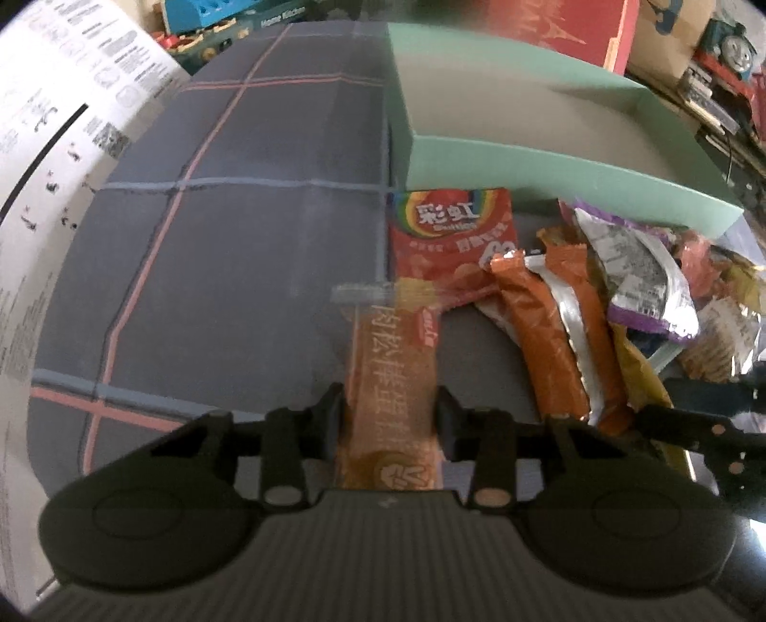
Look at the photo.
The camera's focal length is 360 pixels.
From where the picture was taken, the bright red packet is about 8.0 inches away.
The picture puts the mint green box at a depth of 11.9 inches.
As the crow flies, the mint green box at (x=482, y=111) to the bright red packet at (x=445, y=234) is 7.4 inches.
